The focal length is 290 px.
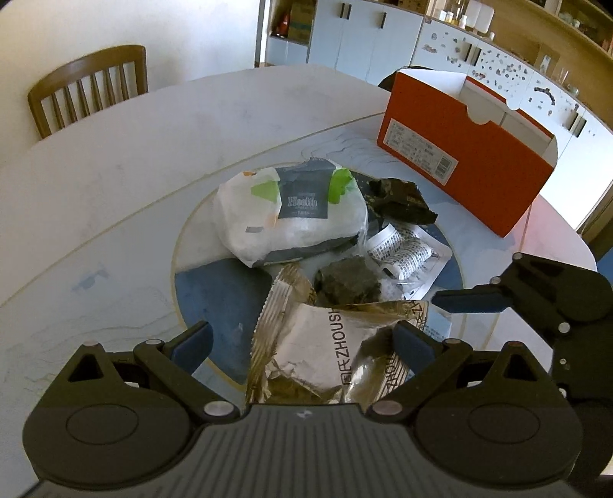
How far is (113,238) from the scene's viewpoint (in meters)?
0.212

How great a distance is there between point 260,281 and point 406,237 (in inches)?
5.10

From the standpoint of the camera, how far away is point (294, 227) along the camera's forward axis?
210mm

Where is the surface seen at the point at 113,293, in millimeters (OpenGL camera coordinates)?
(-141, -27, -183)

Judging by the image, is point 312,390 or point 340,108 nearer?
point 312,390

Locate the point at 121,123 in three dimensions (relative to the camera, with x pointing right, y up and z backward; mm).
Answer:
(-264, 195, -329)

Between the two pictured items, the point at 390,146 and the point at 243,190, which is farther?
the point at 390,146

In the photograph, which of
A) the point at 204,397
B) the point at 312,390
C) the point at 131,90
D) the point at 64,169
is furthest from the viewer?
the point at 131,90

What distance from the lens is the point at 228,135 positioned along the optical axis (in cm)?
32.4

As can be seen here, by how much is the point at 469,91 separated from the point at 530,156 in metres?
0.313

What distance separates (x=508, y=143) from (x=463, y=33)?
73.29 inches

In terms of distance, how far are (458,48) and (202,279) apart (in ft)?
6.839

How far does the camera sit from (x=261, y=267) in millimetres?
214

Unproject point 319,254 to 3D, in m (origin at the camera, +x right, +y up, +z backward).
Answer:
(0.014, 0.002, -0.226)

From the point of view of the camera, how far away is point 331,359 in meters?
0.123

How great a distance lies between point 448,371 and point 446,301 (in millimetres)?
104

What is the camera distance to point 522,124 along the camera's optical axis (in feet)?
1.197

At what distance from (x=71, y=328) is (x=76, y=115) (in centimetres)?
100.7

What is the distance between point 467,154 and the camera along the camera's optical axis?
26.3 cm

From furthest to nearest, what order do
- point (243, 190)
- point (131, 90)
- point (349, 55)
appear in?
point (349, 55), point (131, 90), point (243, 190)

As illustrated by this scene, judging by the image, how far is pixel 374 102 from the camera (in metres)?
0.453

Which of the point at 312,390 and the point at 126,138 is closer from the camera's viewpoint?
the point at 312,390

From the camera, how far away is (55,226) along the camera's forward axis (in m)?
0.209
